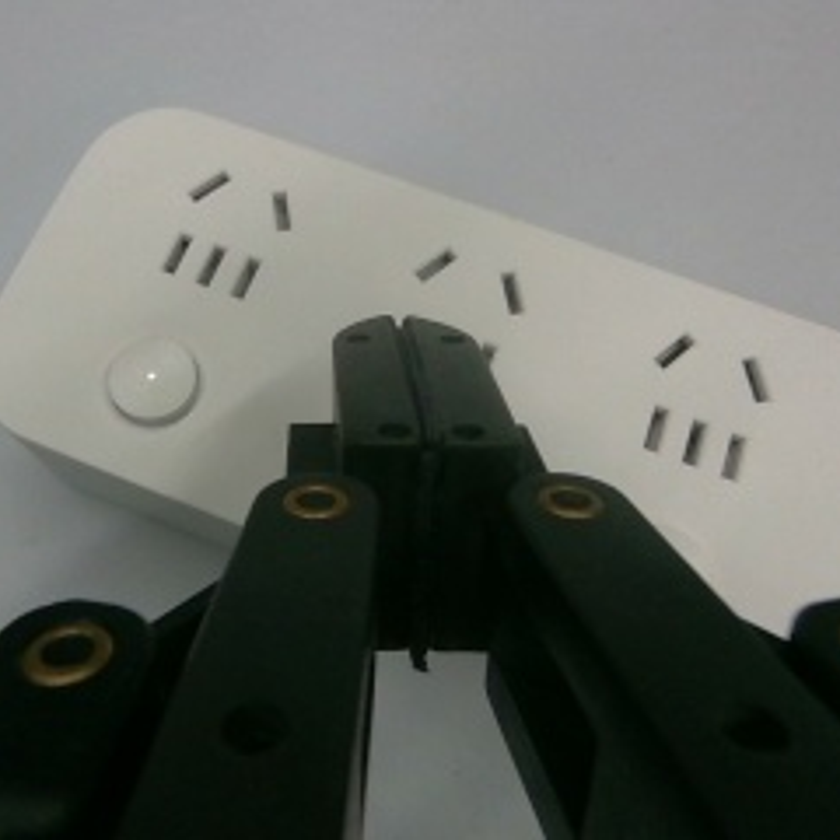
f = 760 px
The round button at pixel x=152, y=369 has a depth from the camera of 12 cm.
